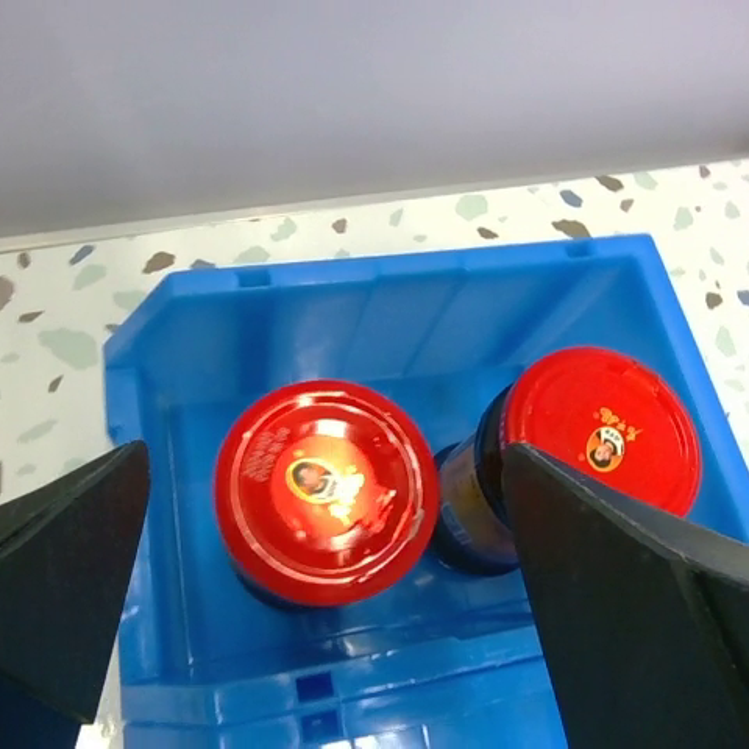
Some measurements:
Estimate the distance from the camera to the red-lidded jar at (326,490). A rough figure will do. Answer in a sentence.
That's 7 inches.
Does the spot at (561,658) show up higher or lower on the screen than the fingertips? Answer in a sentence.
In the shot, the spot at (561,658) appears lower than the fingertips.
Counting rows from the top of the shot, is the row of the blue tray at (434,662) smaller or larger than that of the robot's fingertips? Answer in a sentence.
The row number is larger for the blue tray at (434,662).
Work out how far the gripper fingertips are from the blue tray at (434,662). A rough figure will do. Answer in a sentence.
That's about 3 inches.
